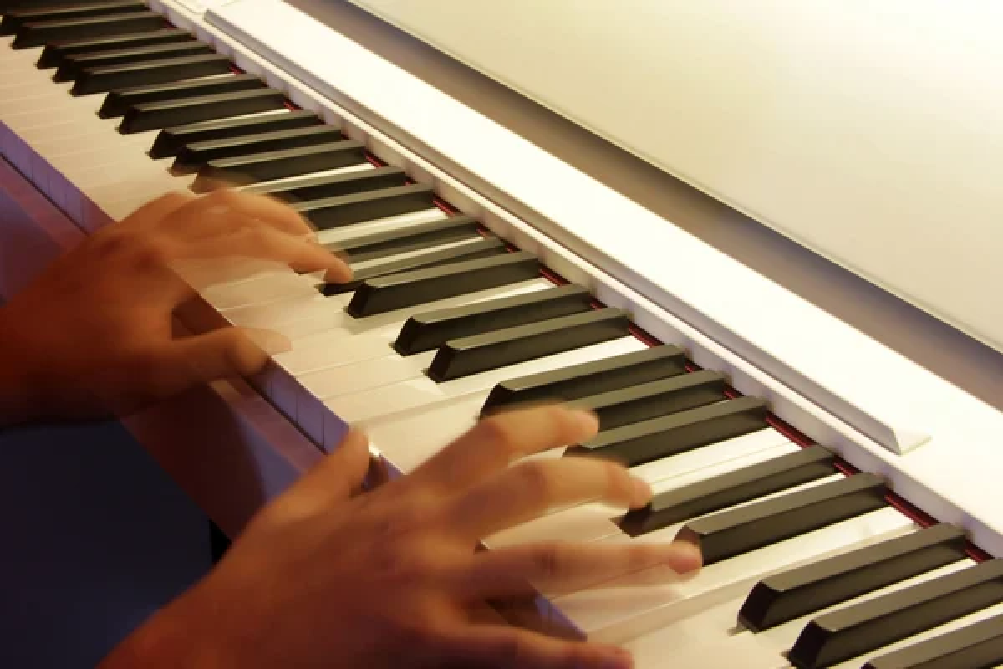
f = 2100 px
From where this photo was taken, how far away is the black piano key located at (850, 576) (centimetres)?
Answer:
76.2 cm.
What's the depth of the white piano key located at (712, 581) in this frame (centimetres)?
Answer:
76.0 cm.
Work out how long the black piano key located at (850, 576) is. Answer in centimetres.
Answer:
8.6 cm.
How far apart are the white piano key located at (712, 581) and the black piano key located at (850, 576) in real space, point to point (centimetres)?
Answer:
5.0 cm.
